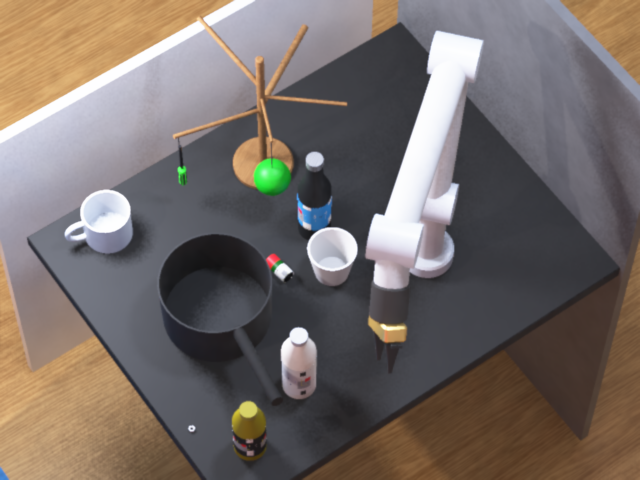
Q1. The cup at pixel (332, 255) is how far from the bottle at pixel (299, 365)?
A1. Close to 0.31 m.

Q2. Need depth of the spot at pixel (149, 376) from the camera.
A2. Around 3.76 m.

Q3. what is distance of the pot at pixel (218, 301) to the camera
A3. It's 3.83 m away.

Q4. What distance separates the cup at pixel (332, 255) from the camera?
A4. Depth: 3.87 m.

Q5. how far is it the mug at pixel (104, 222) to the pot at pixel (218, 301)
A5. They're about 0.27 m apart.

